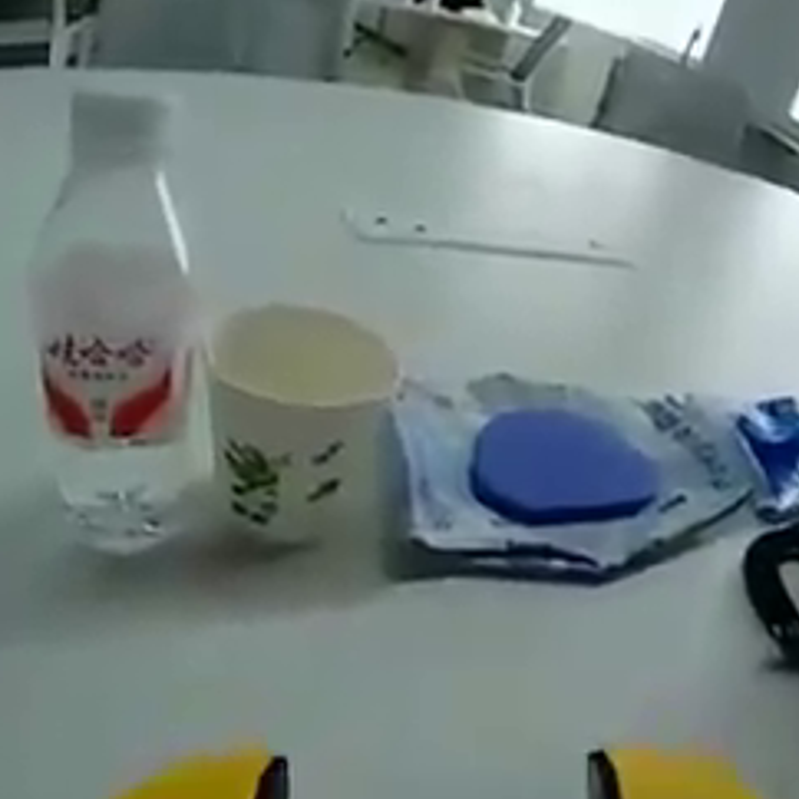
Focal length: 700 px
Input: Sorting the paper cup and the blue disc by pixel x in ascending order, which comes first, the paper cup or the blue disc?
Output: the paper cup
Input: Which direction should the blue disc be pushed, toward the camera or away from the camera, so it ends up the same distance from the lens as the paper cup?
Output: toward the camera
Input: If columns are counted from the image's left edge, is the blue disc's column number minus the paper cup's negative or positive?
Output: positive
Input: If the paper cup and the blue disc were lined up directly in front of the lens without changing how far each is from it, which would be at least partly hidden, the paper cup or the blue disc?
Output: the blue disc
